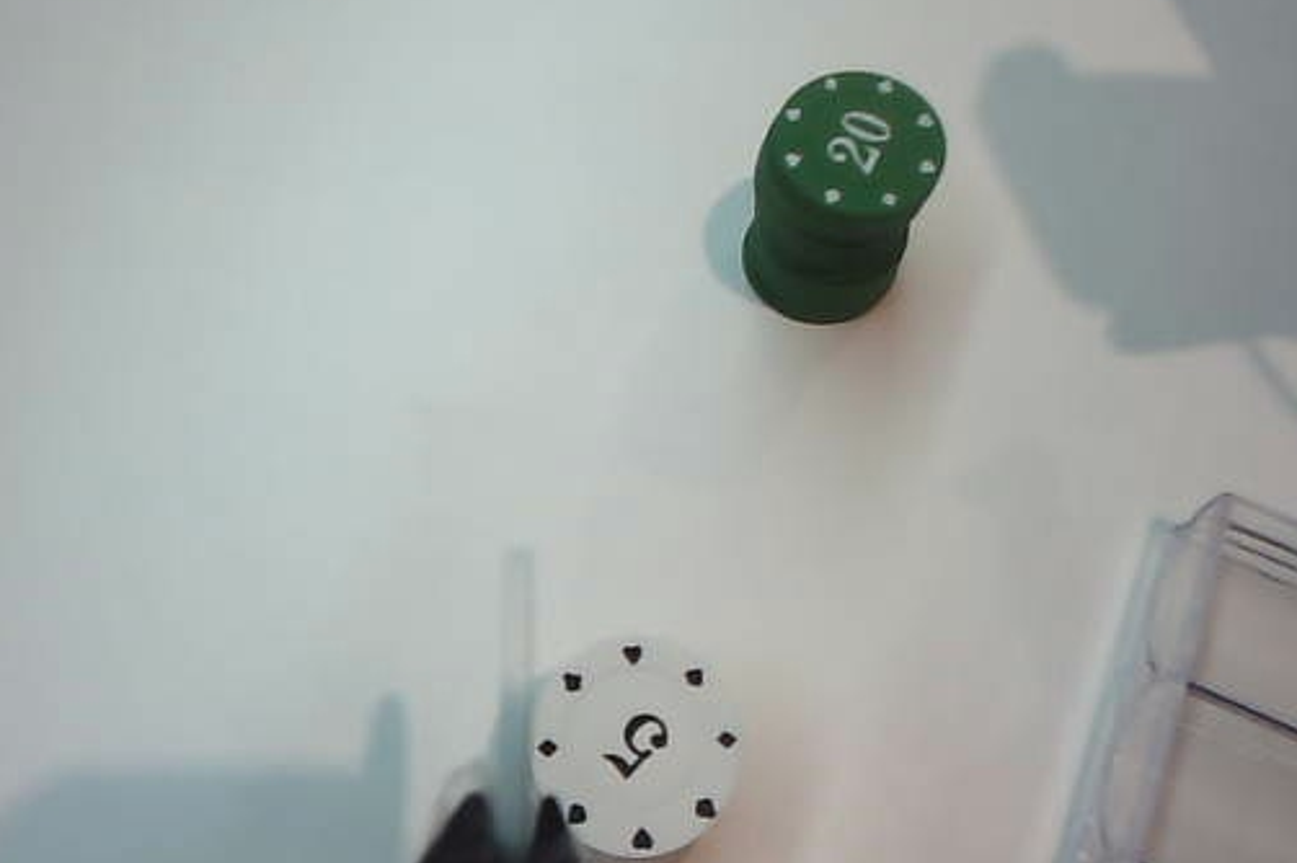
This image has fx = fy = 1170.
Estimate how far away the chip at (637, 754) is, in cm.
19.9
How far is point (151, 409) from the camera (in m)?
0.29
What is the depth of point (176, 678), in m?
0.26
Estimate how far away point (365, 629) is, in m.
0.27
